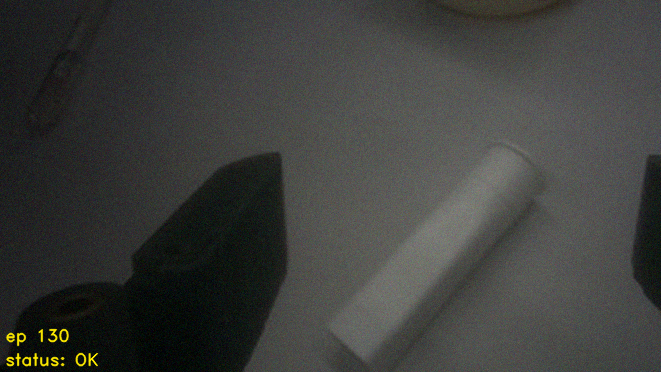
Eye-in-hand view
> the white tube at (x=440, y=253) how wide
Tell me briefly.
The span of the white tube at (x=440, y=253) from edge to edge is 0.023 meters.
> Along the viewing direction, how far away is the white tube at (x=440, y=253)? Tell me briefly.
The distance from the camera to the white tube at (x=440, y=253) is 0.173 meters.
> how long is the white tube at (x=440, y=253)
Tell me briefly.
The longest side of the white tube at (x=440, y=253) is approximately 0.094 meters.
